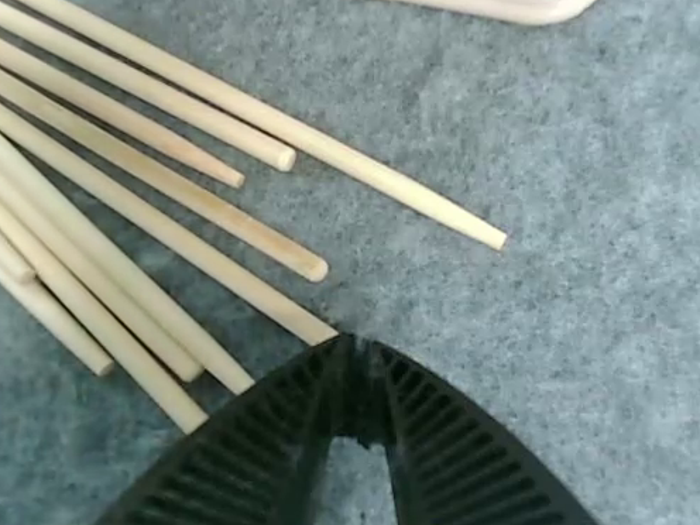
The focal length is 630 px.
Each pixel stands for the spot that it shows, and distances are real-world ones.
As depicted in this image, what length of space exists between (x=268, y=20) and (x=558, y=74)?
0.069 m

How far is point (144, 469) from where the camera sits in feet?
0.469

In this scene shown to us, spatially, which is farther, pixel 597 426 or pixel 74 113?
pixel 74 113

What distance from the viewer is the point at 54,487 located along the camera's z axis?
14.5 centimetres

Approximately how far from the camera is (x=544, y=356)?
5.20 inches

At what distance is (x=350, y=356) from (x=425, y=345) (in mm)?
21

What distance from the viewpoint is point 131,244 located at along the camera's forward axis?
0.150m

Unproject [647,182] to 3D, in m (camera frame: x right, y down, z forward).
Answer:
(0.064, -0.017, 0.133)

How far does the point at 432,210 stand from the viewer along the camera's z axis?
13.8cm

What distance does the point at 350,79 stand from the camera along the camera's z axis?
0.479 ft

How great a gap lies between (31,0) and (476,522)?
15.5 centimetres

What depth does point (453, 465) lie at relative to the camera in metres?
0.092

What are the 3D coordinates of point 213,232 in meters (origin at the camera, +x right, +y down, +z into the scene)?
(-0.031, -0.007, 0.147)

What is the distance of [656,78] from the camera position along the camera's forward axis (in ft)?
0.442

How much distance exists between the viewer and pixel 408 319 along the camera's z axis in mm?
138

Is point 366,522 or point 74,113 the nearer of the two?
point 366,522

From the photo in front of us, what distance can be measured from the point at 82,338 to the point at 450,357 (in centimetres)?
8.1

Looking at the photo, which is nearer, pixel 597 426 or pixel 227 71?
pixel 597 426

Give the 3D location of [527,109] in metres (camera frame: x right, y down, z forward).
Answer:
(0.040, -0.034, 0.139)

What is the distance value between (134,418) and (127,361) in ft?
0.040

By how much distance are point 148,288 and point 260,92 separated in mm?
51
